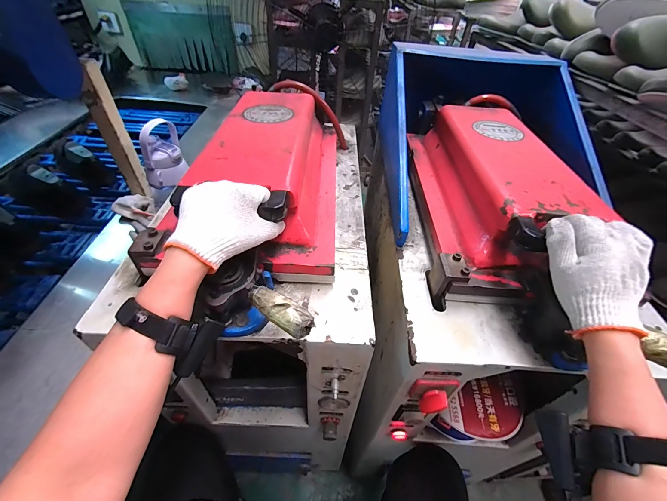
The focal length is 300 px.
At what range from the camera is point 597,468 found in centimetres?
27.4

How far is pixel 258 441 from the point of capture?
2.696ft

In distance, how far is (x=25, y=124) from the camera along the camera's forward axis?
1199 millimetres

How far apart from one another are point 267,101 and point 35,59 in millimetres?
379

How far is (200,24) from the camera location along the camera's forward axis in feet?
5.226

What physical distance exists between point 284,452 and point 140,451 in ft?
2.182

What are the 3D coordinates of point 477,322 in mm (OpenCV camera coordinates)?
(207, 104, 425)

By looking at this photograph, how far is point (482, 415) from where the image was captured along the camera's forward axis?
62.3 cm

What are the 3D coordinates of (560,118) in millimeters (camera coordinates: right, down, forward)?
(516, -298, 677)

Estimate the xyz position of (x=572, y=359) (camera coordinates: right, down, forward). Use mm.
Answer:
(301, 137, 372)

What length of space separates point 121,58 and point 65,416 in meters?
1.864

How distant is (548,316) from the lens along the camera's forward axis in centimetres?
39.1

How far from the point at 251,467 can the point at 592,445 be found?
3.361 ft

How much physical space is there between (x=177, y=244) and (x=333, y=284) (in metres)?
0.228

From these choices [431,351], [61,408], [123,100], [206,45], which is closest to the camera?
[61,408]

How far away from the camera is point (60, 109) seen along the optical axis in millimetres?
1307

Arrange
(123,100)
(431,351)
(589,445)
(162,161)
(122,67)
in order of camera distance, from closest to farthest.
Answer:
(589,445) < (431,351) < (162,161) < (123,100) < (122,67)

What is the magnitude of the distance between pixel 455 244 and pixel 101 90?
785 mm

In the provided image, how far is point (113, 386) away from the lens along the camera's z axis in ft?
0.851

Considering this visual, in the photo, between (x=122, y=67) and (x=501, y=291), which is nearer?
(x=501, y=291)

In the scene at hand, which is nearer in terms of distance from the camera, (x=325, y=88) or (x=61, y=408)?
(x=61, y=408)

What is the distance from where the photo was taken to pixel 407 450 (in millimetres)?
659
